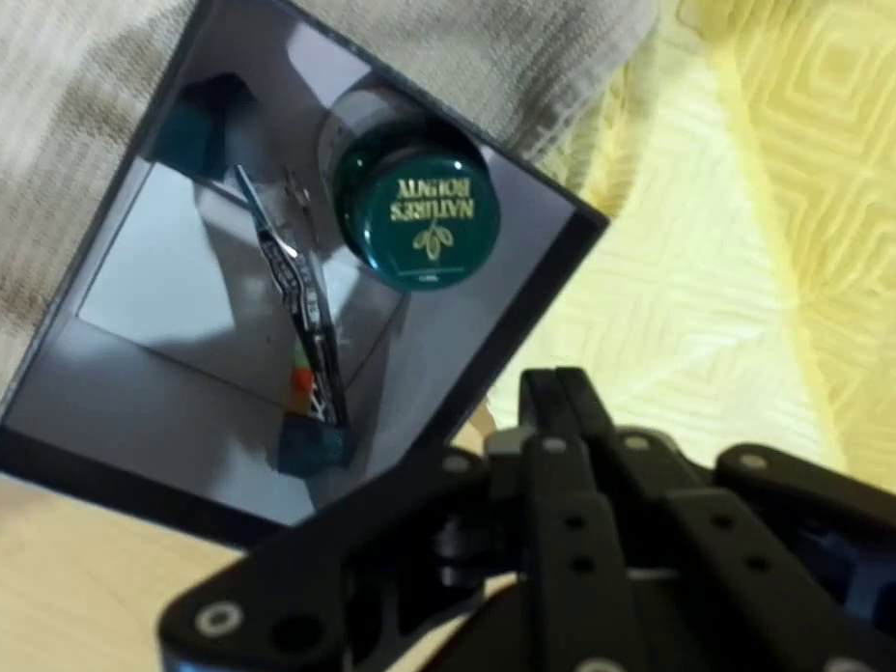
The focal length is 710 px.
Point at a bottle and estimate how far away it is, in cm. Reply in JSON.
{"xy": [403, 167], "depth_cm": 18.2}
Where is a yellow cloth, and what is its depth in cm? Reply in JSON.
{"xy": [798, 312], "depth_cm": 36.9}
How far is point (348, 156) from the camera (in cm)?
21.4
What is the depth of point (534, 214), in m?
0.206
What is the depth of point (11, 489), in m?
0.340
